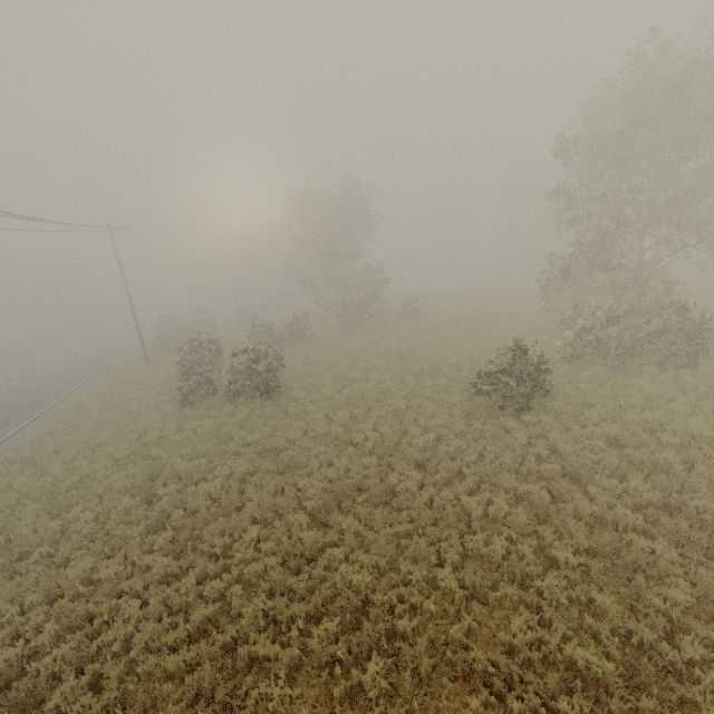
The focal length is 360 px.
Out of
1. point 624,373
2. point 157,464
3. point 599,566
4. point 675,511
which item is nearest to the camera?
point 599,566

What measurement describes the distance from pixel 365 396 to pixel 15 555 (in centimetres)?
1317

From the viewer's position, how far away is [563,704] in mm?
5371

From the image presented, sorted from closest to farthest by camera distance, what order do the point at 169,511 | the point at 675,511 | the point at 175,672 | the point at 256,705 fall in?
the point at 256,705
the point at 175,672
the point at 675,511
the point at 169,511

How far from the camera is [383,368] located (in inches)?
836

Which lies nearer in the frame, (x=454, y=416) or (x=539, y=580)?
(x=539, y=580)

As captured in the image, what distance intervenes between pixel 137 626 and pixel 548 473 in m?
10.8

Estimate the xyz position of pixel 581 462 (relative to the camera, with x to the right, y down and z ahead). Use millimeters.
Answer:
(6326, 2967, 10047)

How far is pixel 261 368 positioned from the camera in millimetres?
18797

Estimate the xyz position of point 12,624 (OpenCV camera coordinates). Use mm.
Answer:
(-8036, 6239, 8336)

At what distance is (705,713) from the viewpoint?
4.84 meters

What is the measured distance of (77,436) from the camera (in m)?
18.8

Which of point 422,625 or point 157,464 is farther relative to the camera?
point 157,464

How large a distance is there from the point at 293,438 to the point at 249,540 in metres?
5.33

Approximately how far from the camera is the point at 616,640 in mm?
6090

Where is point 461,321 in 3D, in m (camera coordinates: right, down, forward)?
(8.88, -2.99, 30.39)

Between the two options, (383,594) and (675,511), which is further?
(675,511)

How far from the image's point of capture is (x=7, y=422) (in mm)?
22562

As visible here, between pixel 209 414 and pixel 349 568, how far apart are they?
1335cm

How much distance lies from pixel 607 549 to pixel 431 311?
30712 mm

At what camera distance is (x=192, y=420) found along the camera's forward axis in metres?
18.1

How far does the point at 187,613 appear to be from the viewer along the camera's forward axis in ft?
26.8

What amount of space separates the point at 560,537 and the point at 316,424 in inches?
379
